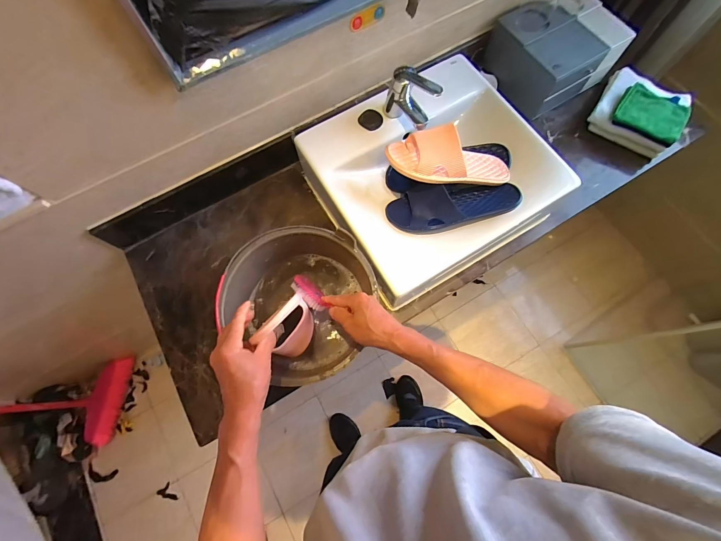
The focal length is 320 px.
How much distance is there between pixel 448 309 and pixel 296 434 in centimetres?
82.1

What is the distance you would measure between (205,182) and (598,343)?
1583 mm

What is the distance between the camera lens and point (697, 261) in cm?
111.1

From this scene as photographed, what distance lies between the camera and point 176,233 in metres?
0.80

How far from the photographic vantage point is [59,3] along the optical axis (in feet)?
1.28

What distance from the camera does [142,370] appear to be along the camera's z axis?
1437mm

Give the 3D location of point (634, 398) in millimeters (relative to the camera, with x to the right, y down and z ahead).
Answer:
(1080, 503, 1277)

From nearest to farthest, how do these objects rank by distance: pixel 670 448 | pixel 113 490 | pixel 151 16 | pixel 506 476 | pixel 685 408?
pixel 670 448 < pixel 506 476 < pixel 151 16 < pixel 685 408 < pixel 113 490

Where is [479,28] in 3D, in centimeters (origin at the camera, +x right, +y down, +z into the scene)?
(28.2, -57.1, 76.5)

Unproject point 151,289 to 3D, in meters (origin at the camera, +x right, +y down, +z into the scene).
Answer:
(-0.504, 0.046, 0.781)

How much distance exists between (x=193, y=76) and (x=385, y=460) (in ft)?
2.04

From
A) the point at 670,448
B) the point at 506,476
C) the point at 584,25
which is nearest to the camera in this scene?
the point at 670,448

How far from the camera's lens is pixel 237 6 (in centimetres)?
47.2

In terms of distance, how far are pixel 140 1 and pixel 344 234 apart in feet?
1.35

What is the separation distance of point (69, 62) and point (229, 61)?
0.695 ft

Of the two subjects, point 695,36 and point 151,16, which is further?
point 695,36

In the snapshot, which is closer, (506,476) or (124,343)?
(506,476)

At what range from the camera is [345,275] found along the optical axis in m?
0.67

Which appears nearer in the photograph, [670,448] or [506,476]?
[670,448]

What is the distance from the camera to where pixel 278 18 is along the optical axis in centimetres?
51.6

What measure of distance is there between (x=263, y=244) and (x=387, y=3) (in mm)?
495

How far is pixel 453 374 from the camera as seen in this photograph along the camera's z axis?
42.3 cm

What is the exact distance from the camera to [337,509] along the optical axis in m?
0.33
